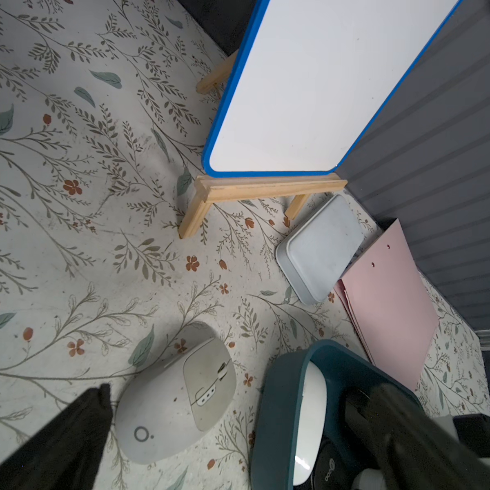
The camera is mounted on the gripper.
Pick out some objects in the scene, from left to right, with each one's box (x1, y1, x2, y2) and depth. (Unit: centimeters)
white computer mouse: [114, 338, 236, 464]; 20.3 cm
small whiteboard: [203, 0, 459, 177]; 21.1 cm
teal plastic bin: [250, 340, 421, 490]; 23.7 cm
white plastic box: [276, 195, 364, 305]; 37.2 cm
white computer mouse: [293, 362, 327, 486]; 27.0 cm
pink folder: [335, 220, 439, 390]; 48.6 cm

